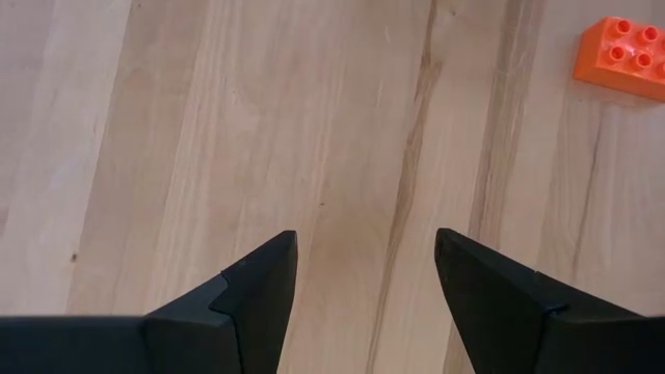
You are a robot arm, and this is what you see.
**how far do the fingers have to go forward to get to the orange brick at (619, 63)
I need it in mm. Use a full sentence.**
Depth-wise, along the approach, the orange brick at (619, 63) lies in front of the fingers by 111 millimetres.

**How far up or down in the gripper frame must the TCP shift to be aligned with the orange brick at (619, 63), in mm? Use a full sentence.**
Viewed through the wrist-mounted camera, the orange brick at (619, 63) is displaced vertically from the gripper's boresight by 59 millimetres up.

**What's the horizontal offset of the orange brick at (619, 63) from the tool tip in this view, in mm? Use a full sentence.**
The lateral offset of the orange brick at (619, 63) from the gripper fingertips is 155 millimetres right.

